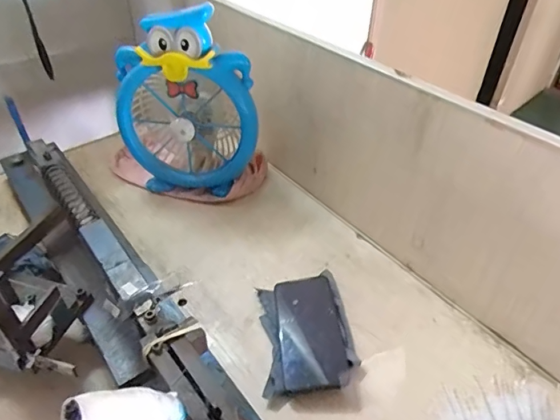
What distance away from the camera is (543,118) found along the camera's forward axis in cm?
222.3

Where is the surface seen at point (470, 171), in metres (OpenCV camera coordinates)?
(0.223, -0.045, 0.538)

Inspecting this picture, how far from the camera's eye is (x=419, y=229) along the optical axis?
644 mm

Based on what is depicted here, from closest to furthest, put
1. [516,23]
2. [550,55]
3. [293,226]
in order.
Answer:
[293,226], [516,23], [550,55]

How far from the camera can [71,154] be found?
0.922m

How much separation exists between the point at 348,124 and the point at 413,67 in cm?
143.8

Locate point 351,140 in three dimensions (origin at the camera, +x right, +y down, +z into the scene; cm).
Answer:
(10.8, -10.6, 69.5)

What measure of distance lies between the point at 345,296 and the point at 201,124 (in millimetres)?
381

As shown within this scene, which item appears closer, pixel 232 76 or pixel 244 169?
pixel 232 76

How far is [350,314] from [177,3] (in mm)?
681

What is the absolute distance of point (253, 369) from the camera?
0.558m

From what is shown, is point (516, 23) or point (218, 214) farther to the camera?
point (516, 23)

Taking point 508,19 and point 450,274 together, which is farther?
point 508,19

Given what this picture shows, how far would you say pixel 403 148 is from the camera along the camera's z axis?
615 millimetres

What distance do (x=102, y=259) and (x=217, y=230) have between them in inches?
10.98

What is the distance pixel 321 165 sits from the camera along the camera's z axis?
2.516 ft

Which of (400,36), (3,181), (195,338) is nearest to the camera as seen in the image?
(195,338)

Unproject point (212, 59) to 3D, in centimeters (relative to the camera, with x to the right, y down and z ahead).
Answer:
(-9.9, -21.9, 66.0)

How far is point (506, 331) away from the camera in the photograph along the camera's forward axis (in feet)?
1.930

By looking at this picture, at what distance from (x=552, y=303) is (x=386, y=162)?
0.270 m

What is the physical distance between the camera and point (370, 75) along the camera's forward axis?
23.76 inches

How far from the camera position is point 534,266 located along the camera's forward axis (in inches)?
20.79

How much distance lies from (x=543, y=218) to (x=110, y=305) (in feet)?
1.501
